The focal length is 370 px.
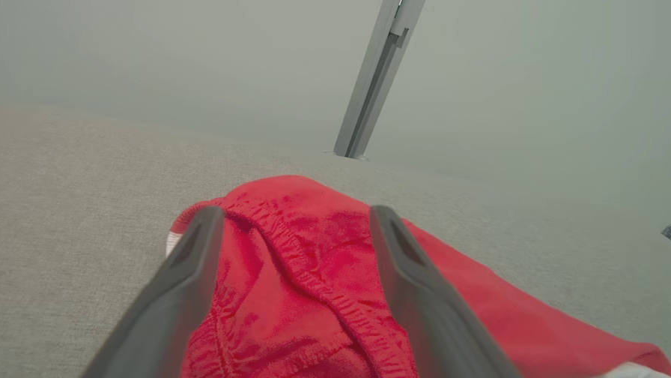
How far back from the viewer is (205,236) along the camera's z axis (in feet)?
0.287

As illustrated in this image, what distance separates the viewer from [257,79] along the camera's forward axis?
642 mm

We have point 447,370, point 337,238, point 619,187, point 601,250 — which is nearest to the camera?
point 447,370

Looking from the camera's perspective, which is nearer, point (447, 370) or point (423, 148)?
point (447, 370)

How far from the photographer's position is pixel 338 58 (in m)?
0.652

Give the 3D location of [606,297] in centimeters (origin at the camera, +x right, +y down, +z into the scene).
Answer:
(23.7, 9.5, 34.6)

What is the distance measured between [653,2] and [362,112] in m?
0.585

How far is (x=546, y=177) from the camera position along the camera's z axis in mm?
900

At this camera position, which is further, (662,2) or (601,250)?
(662,2)

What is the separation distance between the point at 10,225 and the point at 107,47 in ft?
1.541

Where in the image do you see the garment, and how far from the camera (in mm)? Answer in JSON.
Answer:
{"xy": [302, 279], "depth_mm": 197}

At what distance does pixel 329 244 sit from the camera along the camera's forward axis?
227mm

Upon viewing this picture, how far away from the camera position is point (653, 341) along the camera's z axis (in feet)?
1.020

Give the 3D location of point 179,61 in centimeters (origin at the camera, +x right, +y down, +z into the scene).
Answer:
(-26.4, -21.5, 59.7)

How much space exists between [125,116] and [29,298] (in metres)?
0.536

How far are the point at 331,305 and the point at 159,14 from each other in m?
0.567

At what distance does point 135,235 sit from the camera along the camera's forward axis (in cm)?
23.0

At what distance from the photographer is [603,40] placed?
0.728 metres
